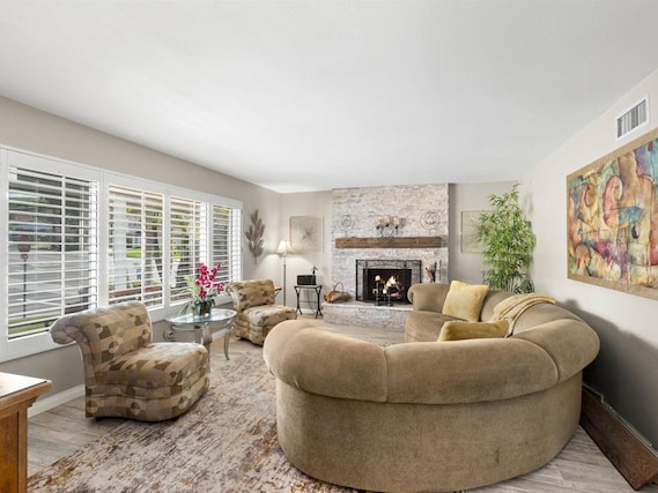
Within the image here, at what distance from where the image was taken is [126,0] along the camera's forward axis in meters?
1.56

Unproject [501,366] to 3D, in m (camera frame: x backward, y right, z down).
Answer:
(-1.74, 0.89, 0.62)

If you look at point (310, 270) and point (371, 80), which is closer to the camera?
point (371, 80)

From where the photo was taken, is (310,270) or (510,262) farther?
(310,270)

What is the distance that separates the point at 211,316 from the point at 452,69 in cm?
313

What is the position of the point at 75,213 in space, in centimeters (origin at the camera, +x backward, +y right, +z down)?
(-312, -232, -31)

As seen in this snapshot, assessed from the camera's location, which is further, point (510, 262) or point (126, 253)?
point (510, 262)

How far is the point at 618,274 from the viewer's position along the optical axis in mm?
2502

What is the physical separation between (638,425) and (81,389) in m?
4.50

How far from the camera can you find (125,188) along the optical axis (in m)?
3.63

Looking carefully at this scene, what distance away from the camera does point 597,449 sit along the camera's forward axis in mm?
2238

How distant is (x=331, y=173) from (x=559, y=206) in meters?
3.02

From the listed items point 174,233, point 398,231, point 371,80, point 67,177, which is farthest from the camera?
point 398,231

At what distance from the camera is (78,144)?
10.3 feet

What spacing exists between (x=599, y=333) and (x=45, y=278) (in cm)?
472

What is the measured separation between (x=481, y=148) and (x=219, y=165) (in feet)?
11.2

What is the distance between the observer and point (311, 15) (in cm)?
164

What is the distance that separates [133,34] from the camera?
180 cm

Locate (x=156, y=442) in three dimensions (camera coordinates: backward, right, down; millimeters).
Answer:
(-2346, -1189, 1358)

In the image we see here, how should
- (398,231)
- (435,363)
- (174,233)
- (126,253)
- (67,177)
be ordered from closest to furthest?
1. (435,363)
2. (67,177)
3. (126,253)
4. (174,233)
5. (398,231)

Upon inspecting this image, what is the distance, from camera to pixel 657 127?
2089 mm

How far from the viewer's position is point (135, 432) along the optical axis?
2477 millimetres

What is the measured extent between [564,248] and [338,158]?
109 inches
